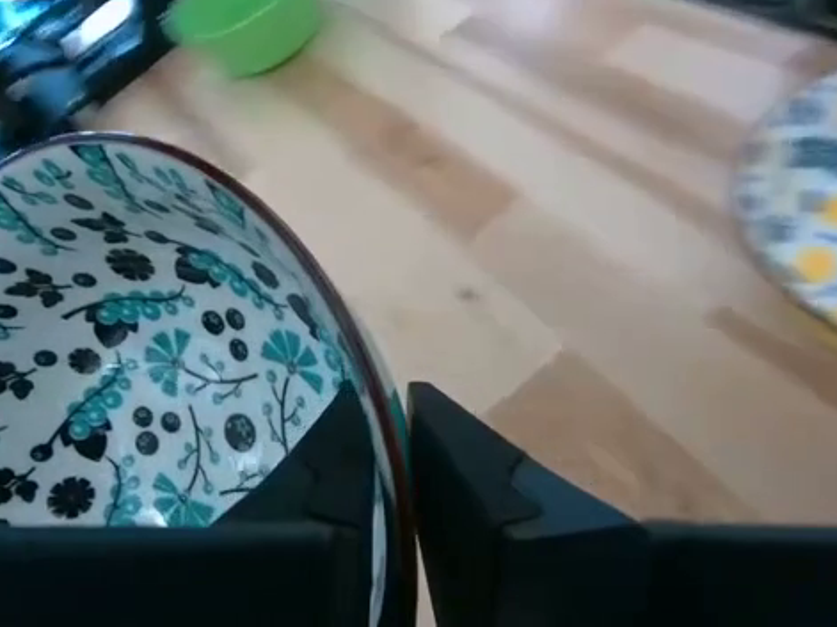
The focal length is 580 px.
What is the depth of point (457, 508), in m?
0.07
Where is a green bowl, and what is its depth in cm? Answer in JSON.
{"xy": [249, 25], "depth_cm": 39.5}
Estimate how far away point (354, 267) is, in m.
0.30
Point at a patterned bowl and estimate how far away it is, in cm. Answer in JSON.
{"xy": [134, 343], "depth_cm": 15.0}
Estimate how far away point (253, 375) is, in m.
0.14
